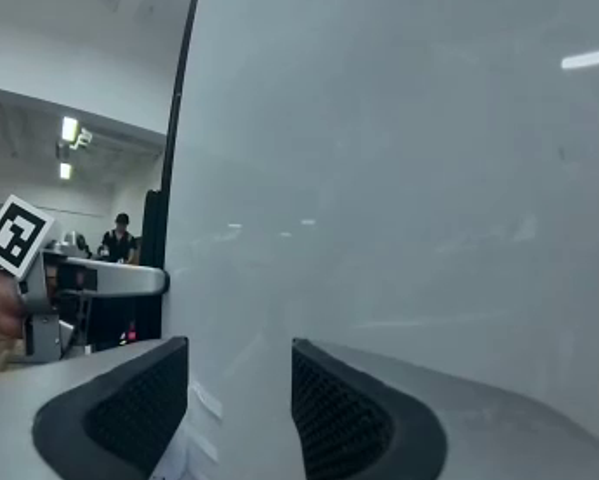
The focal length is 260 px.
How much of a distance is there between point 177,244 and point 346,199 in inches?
6.80

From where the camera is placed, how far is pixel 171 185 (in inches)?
9.82

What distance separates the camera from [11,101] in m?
1.11

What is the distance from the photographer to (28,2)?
0.90m

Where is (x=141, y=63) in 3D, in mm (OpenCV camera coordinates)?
(-1358, -1591, 1759)

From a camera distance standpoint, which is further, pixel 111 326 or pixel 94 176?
pixel 94 176

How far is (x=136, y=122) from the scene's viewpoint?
1.79m

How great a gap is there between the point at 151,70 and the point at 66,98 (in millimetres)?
817

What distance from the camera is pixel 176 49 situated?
6.485 feet

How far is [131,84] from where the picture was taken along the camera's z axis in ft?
5.64

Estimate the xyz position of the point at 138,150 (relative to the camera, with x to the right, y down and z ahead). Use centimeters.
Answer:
(-276.2, -154.6, 381.4)

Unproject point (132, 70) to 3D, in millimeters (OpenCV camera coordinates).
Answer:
(-1406, -1492, 1711)

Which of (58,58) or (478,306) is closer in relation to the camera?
(478,306)

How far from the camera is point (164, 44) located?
1884mm

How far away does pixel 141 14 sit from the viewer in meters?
1.66

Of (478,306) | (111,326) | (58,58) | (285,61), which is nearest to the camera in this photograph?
(478,306)

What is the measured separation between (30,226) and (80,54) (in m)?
2.43

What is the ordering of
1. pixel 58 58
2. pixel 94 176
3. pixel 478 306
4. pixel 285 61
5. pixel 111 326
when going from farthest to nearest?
pixel 94 176
pixel 58 58
pixel 111 326
pixel 285 61
pixel 478 306

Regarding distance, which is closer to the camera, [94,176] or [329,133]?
[329,133]

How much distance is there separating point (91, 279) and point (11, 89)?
2.33m

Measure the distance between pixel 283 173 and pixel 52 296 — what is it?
0.26m

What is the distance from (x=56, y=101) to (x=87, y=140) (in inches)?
82.27

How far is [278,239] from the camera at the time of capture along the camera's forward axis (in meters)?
0.16
